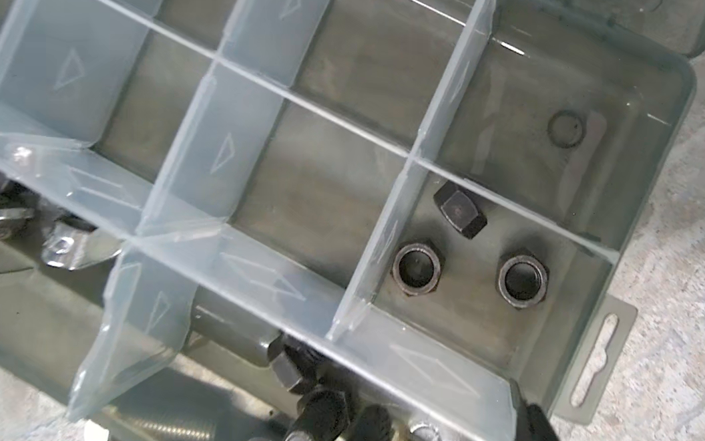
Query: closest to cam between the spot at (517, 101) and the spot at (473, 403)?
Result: The spot at (473, 403).
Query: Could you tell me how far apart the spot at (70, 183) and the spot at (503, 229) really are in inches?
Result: Approximately 6.6 in.
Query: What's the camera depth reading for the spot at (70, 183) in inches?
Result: Approximately 7.5 in.
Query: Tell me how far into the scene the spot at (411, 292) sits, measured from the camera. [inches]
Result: Approximately 7.5 in.
